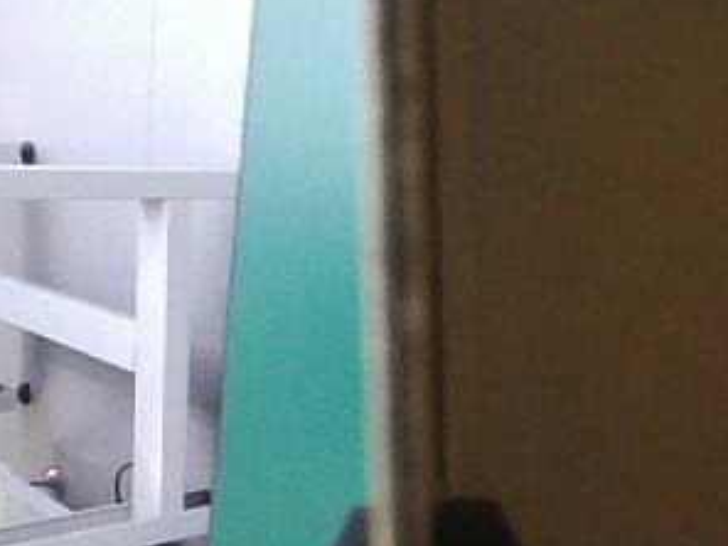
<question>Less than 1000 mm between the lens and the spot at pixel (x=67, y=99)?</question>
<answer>No.</answer>
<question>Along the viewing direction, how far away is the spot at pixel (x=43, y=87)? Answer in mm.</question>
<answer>It's about 2147 mm away.</answer>
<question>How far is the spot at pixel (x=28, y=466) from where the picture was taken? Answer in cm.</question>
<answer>It's about 224.1 cm away.</answer>
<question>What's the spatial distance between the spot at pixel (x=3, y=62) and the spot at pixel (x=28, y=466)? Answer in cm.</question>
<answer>Best guess: 74.3 cm.</answer>
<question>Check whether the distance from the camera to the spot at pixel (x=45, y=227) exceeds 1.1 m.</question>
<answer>Yes.</answer>
